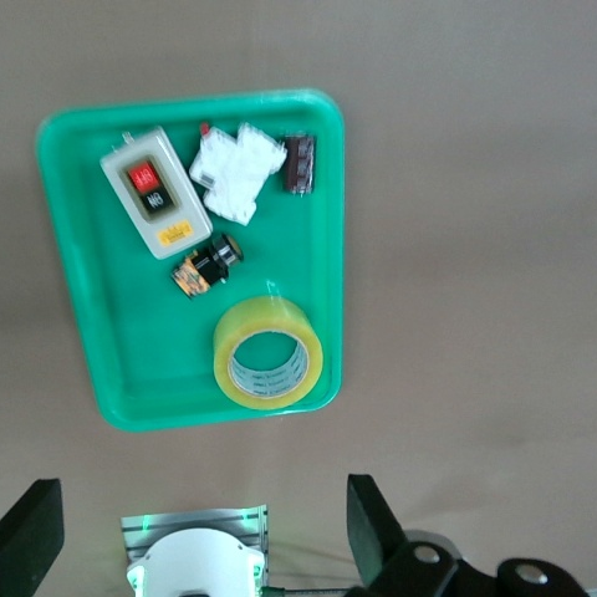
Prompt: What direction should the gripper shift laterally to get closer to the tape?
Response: right

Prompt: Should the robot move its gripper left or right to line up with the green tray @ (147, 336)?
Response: left

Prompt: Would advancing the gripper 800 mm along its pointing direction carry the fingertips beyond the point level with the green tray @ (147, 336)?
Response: yep

